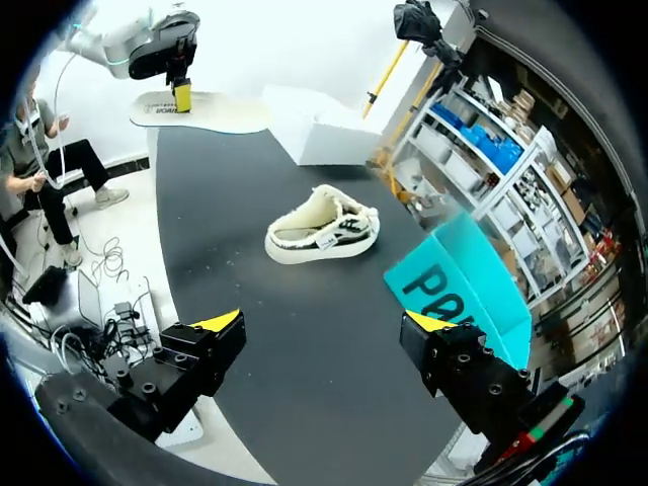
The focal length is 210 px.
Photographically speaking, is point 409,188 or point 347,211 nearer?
point 347,211

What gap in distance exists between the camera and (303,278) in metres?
0.369

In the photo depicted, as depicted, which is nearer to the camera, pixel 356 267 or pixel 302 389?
pixel 302 389

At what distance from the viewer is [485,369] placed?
0.165 ft

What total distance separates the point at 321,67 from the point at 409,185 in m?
1.647

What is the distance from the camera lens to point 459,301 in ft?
1.030

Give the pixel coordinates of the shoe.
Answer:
(322,228)

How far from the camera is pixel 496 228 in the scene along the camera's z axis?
5.369ft

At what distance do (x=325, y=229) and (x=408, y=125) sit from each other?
2.341 meters

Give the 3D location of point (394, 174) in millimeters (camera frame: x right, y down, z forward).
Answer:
(867, -829, 2506)

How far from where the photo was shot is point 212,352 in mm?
63

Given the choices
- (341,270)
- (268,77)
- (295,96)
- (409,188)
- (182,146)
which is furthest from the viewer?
(409,188)

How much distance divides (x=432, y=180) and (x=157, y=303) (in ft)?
8.849

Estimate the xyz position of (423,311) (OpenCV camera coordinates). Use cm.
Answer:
(19.5, 14.0, 37.6)

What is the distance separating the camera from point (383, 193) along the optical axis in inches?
26.64

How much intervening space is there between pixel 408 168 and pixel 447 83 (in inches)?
46.45

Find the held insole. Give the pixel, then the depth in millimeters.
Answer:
(208, 113), 233 millimeters

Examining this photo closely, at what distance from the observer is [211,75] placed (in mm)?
1004

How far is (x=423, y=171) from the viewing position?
2250 millimetres
